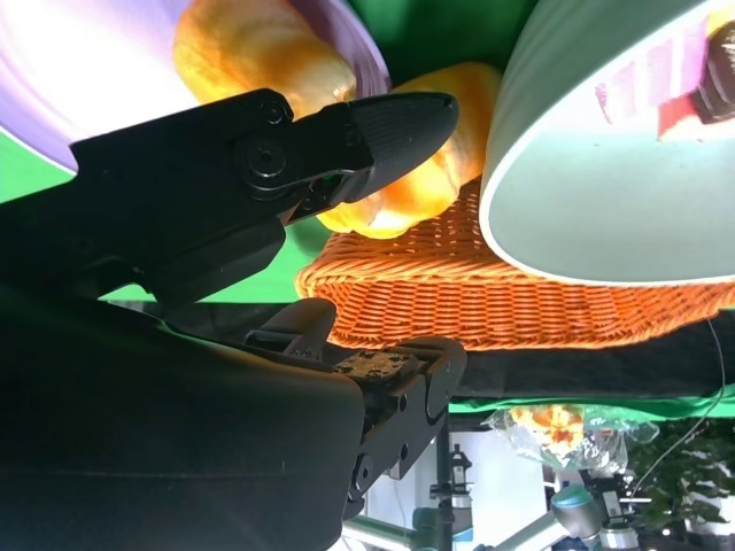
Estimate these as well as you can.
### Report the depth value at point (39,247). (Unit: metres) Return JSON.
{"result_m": 0.061}

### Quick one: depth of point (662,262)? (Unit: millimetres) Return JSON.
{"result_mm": 222}

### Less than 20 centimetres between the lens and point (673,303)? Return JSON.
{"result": false}

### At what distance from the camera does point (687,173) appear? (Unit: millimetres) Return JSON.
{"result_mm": 227}

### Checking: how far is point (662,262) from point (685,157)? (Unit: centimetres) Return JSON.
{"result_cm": 5.6}

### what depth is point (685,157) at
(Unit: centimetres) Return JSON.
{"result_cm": 22.7}

